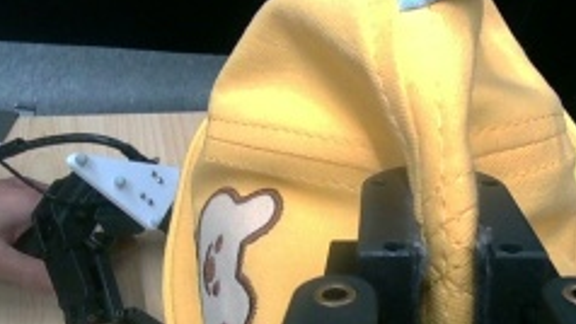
the brim seen at (448, 264) depth (from camera) - 3.2 inches
pixel (536, 51) depth estimate - 64.1 inches
pixel (151, 85) / the brim seen at (448, 264) distance - 61.9 inches
pixel (105, 192) depth - 13.7 inches
